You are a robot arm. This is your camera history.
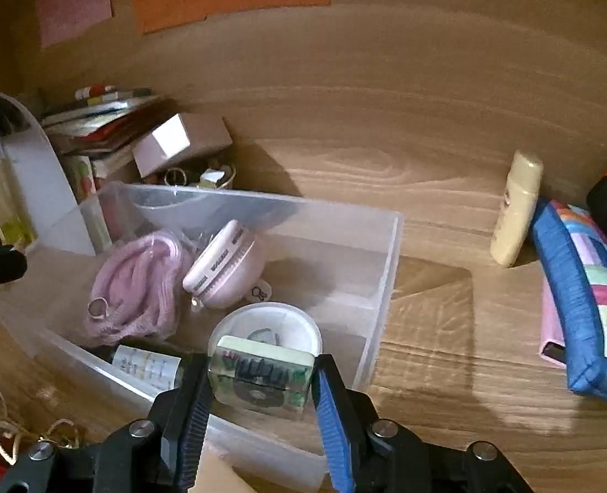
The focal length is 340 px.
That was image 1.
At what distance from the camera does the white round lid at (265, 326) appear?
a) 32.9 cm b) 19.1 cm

b)

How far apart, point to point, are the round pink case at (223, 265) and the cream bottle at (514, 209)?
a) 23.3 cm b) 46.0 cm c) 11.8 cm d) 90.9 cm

a)

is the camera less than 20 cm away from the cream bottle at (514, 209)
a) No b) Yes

a)

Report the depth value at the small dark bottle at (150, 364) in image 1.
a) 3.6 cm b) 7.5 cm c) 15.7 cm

c)

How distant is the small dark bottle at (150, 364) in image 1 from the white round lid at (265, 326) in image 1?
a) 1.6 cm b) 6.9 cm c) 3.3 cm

b)

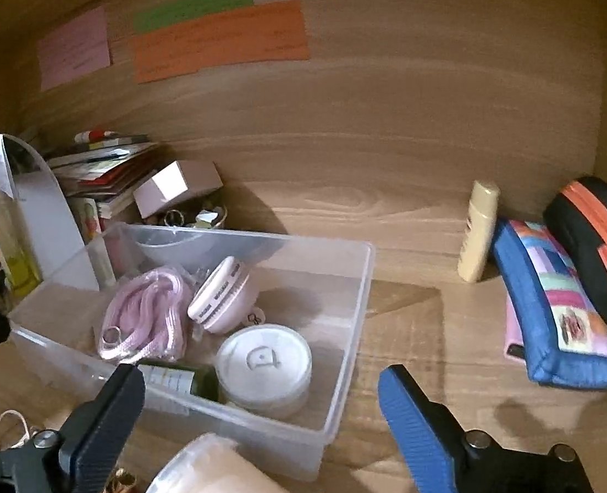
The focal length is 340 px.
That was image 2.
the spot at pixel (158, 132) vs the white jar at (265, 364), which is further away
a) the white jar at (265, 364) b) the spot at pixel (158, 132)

b)

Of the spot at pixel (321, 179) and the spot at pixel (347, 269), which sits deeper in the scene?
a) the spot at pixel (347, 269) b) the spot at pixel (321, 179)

b)

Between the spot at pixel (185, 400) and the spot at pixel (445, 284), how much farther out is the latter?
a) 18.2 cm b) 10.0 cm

a)

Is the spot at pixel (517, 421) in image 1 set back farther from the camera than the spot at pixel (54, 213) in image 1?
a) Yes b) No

b)

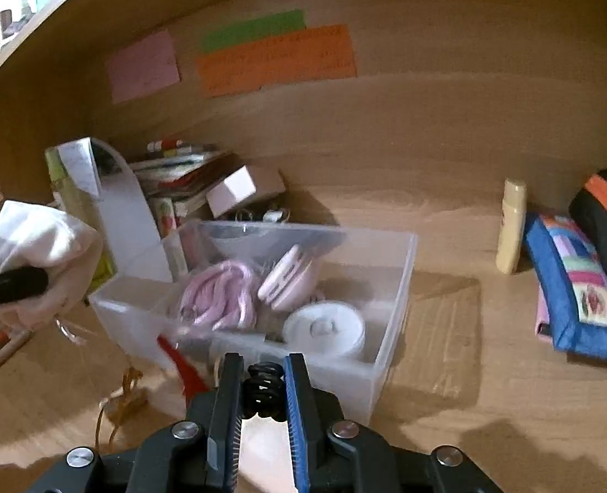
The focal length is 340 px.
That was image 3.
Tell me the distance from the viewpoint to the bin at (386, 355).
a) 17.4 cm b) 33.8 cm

a)

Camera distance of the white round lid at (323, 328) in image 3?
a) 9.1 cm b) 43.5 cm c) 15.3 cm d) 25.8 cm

d)

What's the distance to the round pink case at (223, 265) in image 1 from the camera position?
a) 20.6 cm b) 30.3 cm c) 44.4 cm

a)

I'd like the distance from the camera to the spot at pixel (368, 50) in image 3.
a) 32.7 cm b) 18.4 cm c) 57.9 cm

a)

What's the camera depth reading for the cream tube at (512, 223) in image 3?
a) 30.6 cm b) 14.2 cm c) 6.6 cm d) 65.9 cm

a)

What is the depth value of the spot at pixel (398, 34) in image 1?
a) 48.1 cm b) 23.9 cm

b)

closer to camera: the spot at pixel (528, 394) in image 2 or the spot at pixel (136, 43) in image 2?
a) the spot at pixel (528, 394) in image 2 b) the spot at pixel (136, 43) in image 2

a)

